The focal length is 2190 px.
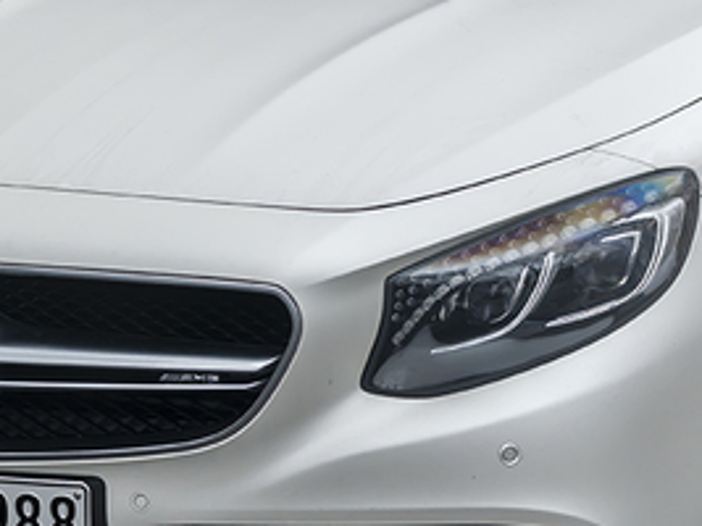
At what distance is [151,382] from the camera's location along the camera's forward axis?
114 inches

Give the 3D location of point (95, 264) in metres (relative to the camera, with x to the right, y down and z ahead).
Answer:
(-0.34, 0.00, 2.89)

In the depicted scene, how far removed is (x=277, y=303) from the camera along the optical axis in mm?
2848

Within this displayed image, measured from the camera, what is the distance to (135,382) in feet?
9.55

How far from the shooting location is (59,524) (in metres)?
2.89

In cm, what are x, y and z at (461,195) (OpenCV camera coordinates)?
(15, -9, 294)

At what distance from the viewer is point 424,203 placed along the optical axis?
2922 millimetres

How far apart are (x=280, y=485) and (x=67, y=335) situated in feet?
1.18

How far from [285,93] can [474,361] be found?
605 mm

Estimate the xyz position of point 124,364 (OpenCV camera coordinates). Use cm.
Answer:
(-30, 13, 291)

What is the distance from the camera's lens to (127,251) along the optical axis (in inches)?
114

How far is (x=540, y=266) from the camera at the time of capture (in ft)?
9.55

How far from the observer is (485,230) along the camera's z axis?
2.90m

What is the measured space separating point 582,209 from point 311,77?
0.56m

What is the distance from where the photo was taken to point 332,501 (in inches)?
112
